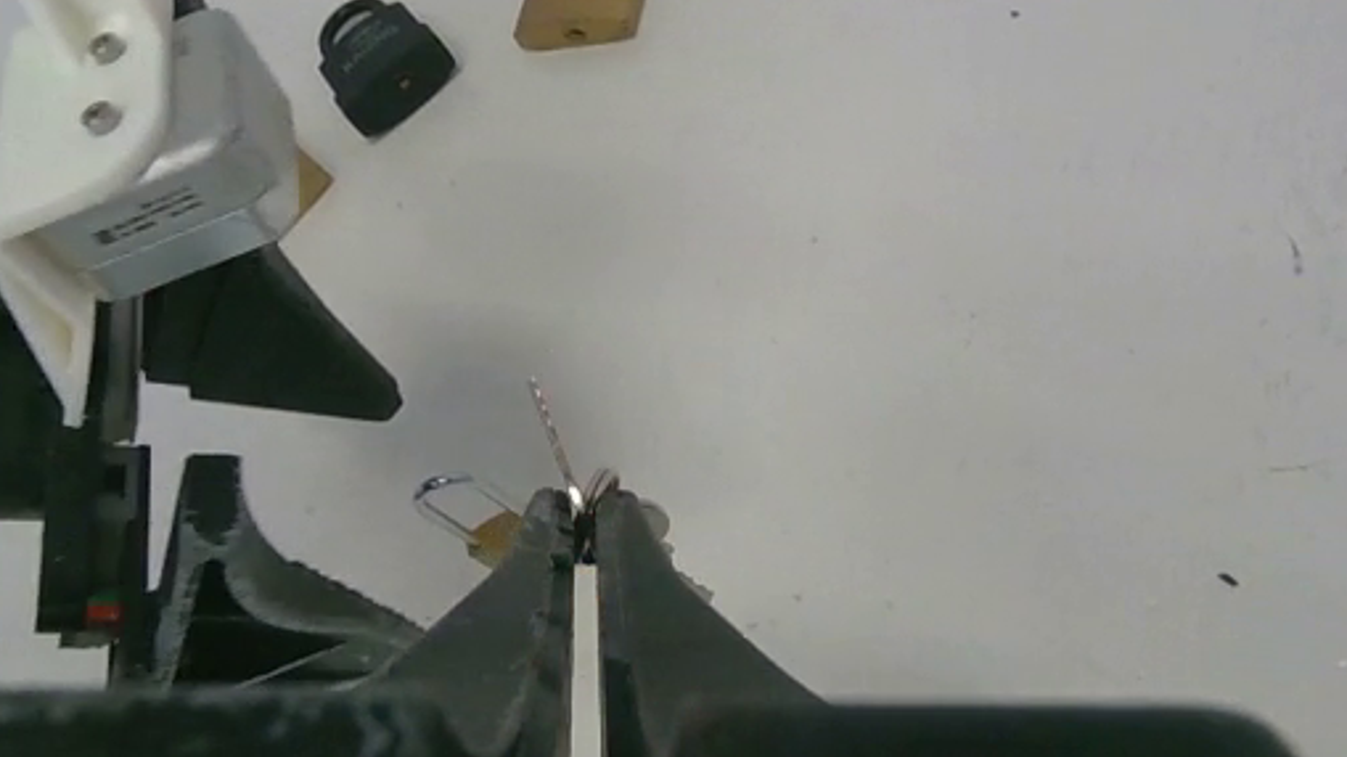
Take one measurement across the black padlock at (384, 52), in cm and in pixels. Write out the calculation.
Actual size ~ 5.2 cm
Opposite edges: (337, 100), (416, 21)
Size in pixels = sqrt((416 - 337)**2 + (100 - 21)**2) = 112 px
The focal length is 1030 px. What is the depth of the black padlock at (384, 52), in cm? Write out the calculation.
Depth = focal length * actual size / size in pixels = 1030 * 5.2 / 112 = 47.8 cm
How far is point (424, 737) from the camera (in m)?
0.034
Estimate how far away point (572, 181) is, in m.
0.435
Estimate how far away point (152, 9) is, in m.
0.171
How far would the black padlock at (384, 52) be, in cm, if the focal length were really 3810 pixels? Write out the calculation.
Depth = focal length * actual size / size in pixels = 3810 * 5.2 / 112 = 176.9 cm
